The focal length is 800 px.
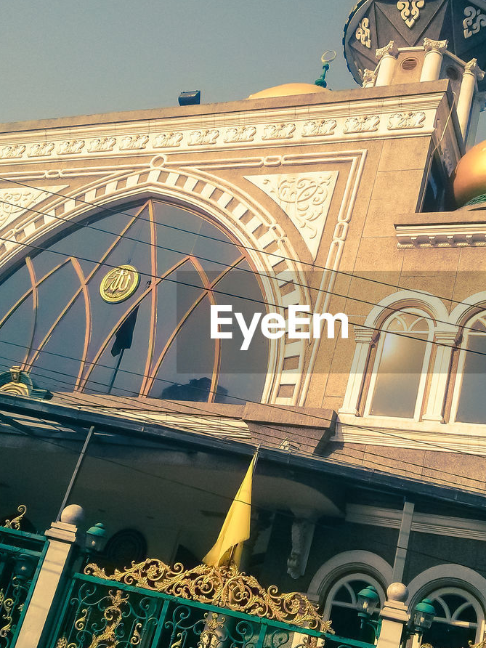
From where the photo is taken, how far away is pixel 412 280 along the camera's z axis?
11.8m

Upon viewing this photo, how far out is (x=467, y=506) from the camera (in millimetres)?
8556

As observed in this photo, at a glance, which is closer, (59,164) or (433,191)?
(433,191)

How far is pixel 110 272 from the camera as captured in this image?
47.7ft

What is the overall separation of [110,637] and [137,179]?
34.8ft

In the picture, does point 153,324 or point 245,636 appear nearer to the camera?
point 245,636

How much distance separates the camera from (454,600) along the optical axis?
9.31 meters

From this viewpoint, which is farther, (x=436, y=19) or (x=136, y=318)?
(x=436, y=19)

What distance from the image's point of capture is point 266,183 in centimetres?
1386

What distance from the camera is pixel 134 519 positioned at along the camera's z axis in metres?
11.8

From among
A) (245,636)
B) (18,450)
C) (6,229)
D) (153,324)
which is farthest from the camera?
(6,229)

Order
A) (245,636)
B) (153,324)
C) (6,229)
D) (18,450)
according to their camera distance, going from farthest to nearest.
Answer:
(6,229), (153,324), (18,450), (245,636)

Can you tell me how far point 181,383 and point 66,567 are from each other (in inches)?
257

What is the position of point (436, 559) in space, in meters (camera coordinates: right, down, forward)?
(2.31, 2.80, 9.44)

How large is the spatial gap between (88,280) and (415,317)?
6.19 meters

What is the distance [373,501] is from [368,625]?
145cm

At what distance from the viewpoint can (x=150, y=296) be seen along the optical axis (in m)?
13.8

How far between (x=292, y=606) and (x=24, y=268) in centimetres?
1112

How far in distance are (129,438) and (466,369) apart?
182 inches

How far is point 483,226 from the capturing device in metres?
11.4

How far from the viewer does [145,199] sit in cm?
1513

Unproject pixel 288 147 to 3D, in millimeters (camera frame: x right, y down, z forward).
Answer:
(796, -3109, 14110)

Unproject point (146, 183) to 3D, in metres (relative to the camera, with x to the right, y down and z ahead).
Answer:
(-1.80, -2.63, 15.10)
